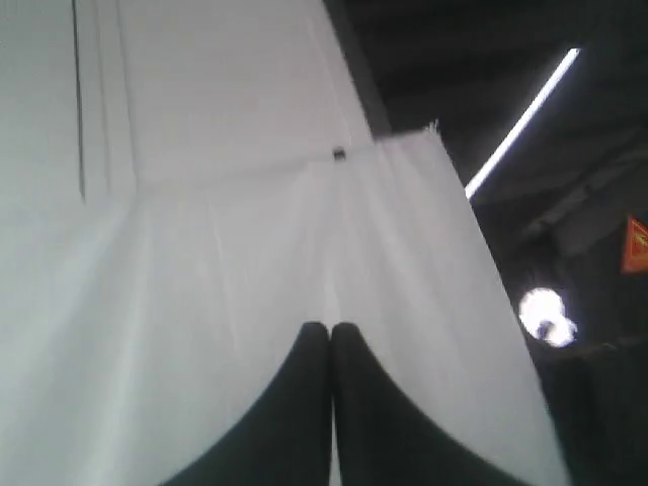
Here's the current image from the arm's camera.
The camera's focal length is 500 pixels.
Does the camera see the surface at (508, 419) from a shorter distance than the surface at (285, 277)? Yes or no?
yes
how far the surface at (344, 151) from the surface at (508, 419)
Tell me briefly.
~10.5 inches
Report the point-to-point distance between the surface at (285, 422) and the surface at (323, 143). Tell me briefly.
Around 17.0 inches.
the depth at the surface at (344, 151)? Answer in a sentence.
Its depth is about 19.0 inches.
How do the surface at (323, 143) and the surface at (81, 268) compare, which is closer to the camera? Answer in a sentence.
Pretty sure it's the surface at (81, 268).
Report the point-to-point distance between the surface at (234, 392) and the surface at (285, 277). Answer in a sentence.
My estimate is 3.8 inches.
